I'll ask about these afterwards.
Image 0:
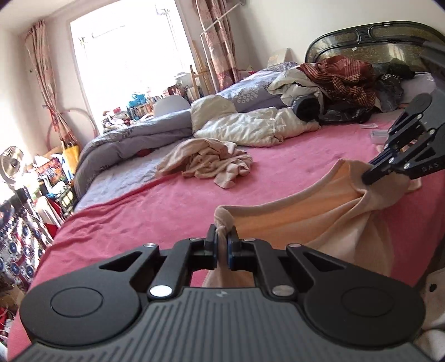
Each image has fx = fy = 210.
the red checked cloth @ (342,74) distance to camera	798 mm
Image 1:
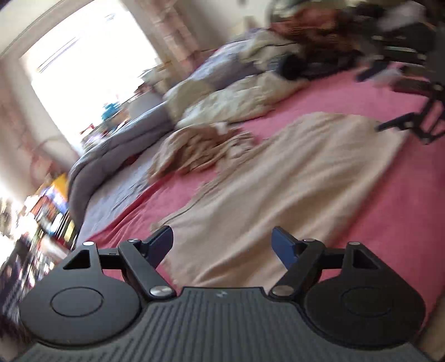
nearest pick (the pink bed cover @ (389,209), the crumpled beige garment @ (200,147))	the pink bed cover
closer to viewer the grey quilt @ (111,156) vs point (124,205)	point (124,205)
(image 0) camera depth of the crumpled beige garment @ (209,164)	590 mm
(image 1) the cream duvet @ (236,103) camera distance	680 mm
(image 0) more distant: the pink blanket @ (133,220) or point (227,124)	point (227,124)
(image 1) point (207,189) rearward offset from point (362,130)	96 mm
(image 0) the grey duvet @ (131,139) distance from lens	1058 mm
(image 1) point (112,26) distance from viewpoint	2153 mm
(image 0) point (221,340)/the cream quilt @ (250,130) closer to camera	point (221,340)
